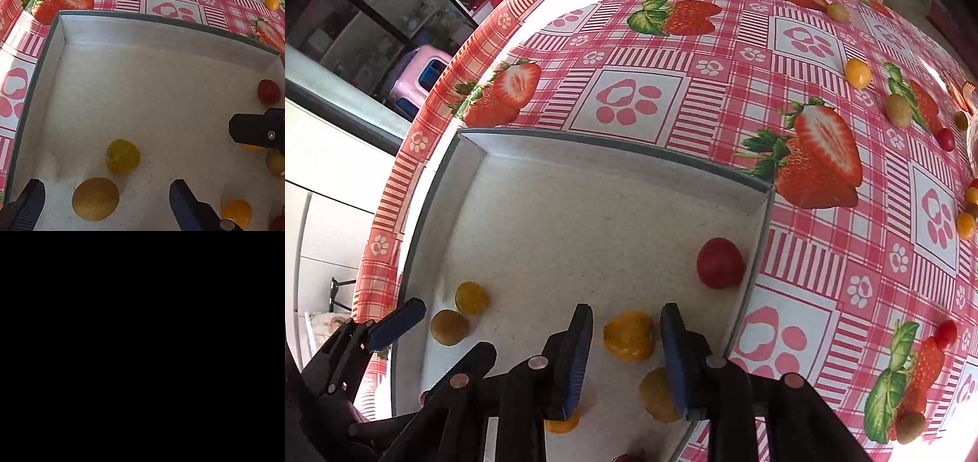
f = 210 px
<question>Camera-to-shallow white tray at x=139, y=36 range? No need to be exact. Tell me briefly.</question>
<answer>Close to 17 centimeters.</answer>
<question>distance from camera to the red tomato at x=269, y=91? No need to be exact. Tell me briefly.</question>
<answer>Estimated at 17 centimeters.</answer>
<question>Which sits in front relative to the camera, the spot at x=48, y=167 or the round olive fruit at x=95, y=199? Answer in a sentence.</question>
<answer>That's the round olive fruit at x=95, y=199.</answer>
